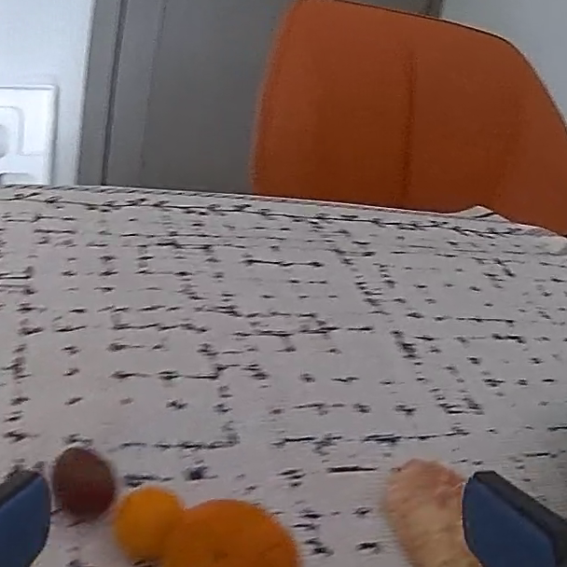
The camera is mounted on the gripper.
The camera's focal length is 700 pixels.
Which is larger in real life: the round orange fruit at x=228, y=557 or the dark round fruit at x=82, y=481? The round orange fruit.
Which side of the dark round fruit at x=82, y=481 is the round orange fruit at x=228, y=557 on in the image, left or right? Right.
